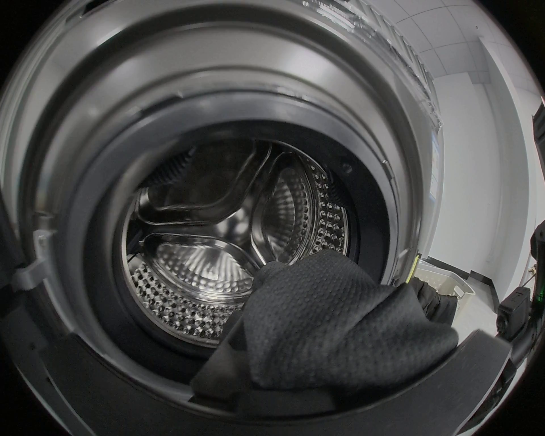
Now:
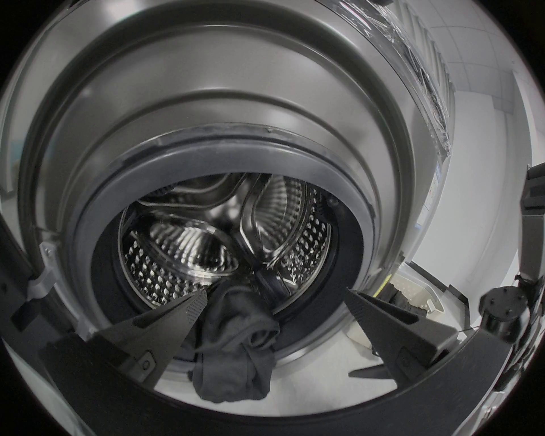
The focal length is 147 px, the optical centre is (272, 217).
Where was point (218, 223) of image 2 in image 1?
[228, 239]
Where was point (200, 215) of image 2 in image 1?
[208, 231]
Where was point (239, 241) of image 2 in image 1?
[251, 256]
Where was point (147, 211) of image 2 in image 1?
[153, 231]
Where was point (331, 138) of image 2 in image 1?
[332, 101]
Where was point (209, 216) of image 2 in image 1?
[218, 232]
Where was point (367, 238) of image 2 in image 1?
[389, 202]
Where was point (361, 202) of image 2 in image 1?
[375, 161]
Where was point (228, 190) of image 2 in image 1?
[235, 202]
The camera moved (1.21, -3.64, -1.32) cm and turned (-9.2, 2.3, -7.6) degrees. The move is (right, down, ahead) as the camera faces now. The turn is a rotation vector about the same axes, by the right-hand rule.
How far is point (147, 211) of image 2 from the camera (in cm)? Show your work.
Match in image 1: (153, 231)
Lens distortion: too large to triangulate
Depth by eye ≈ 30.8 cm
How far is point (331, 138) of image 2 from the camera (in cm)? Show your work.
Match in image 1: (332, 101)
Lens distortion: too large to triangulate
Depth by eye ≈ 8.3 cm
